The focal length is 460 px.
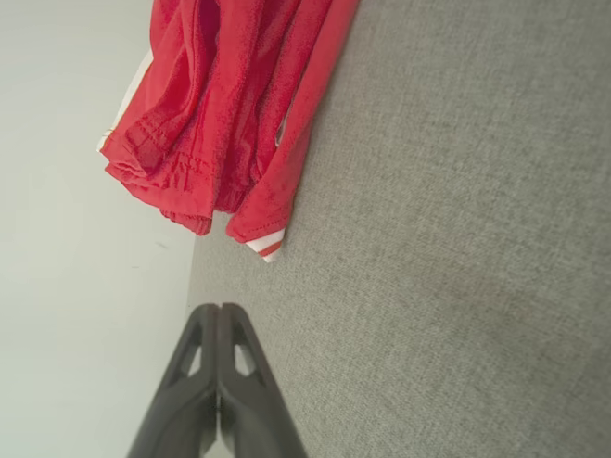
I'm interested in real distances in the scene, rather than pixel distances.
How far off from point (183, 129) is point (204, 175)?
27mm

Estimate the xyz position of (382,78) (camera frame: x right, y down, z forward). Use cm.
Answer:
(2.9, -5.7, 18.6)

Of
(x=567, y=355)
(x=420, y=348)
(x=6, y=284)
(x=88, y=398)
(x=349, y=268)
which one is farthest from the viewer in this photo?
(x=88, y=398)

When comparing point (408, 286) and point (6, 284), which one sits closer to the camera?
point (408, 286)

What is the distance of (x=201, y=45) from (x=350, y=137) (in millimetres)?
90

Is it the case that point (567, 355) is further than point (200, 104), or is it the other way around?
point (200, 104)

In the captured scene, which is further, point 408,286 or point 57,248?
point 57,248

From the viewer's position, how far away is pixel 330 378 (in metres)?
0.19

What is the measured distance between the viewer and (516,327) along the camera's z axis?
0.423ft

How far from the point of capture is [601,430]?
4.32 inches

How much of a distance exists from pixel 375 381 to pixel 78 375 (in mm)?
552

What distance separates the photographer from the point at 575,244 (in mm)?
120

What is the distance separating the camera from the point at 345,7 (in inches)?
7.70

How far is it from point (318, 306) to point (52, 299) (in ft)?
1.47

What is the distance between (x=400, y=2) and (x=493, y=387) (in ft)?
0.46

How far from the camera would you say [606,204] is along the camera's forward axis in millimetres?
116

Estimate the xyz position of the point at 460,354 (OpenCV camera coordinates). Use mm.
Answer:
(45, 37, 141)

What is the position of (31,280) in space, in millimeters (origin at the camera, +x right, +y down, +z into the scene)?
(-324, 60, 502)

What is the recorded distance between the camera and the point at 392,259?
0.17 meters

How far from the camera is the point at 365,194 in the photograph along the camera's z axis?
187 millimetres

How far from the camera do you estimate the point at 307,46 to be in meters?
0.20

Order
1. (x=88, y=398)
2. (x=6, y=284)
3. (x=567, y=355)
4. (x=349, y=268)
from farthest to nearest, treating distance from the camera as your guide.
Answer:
(x=88, y=398) → (x=6, y=284) → (x=349, y=268) → (x=567, y=355)

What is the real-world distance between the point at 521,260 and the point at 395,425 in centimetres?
7.0
